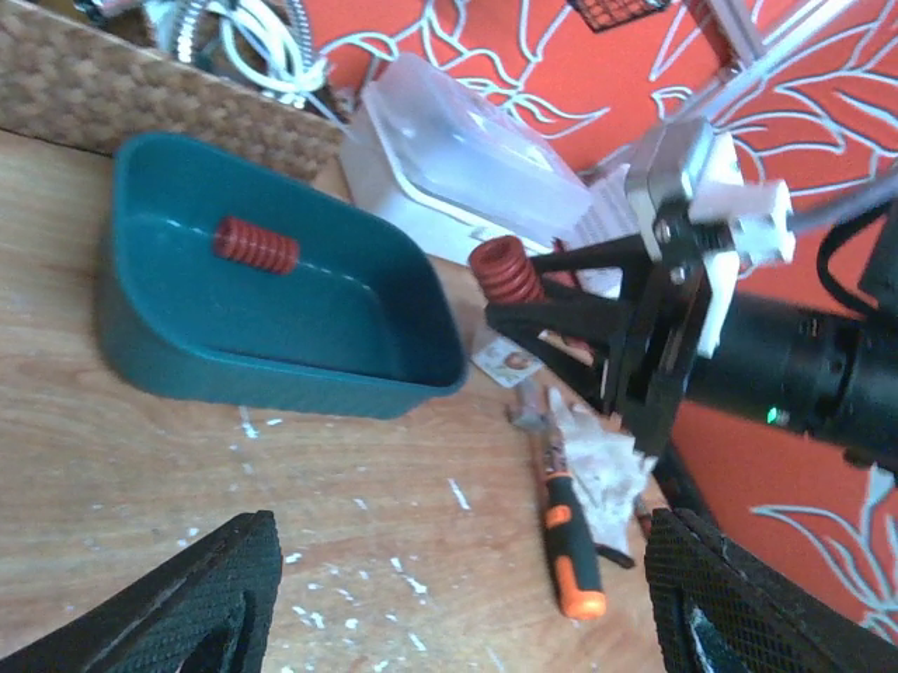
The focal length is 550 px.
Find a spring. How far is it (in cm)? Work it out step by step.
Position in the image: (242, 241)
Edges: (215, 233), (298, 260)
Apparent size = sqrt((298 - 215)^2 + (260 - 233)^2) = 87 px
Actual size: about 5.8 cm
Depth = focal length * actual size / apparent size = 550 * 5.8 / 87 = 36.7 cm
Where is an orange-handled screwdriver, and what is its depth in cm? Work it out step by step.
Position in the image: (571, 560)
Edges: (545, 453), (587, 619)
Apparent size = sqrt((587 - 545)^2 + (619 - 453)^2) = 171 px
Actual size: about 14.3 cm
Depth = focal length * actual size / apparent size = 550 * 14.3 / 171 = 46.0 cm
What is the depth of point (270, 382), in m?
0.297
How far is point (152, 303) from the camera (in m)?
0.324
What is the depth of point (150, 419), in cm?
28.9
